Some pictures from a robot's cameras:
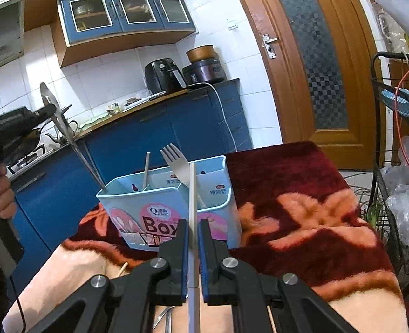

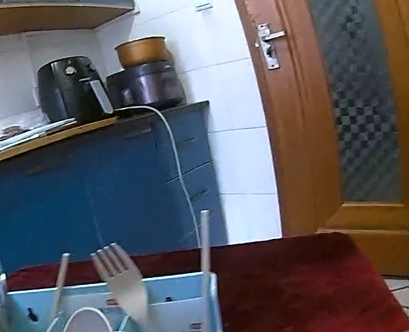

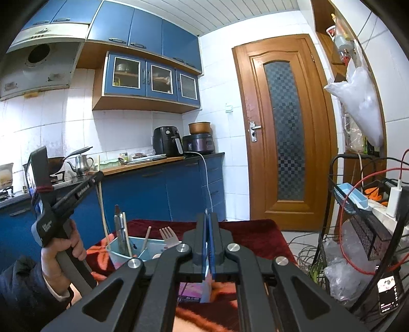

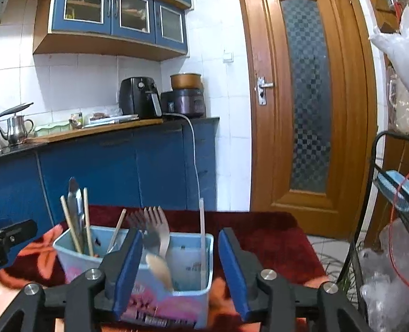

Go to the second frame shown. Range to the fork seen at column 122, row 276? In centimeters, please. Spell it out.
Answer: twenty-four centimetres
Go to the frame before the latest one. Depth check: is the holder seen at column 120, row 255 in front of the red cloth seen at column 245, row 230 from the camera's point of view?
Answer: yes
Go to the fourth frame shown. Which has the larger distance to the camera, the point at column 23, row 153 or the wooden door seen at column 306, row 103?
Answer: the wooden door seen at column 306, row 103
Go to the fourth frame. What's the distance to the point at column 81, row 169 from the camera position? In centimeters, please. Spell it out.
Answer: seventy-six centimetres
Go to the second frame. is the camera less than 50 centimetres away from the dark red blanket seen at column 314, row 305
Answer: yes
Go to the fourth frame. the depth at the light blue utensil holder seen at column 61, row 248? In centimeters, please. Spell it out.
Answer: twenty centimetres
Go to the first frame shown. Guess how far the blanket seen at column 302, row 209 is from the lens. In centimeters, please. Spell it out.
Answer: twenty-six centimetres
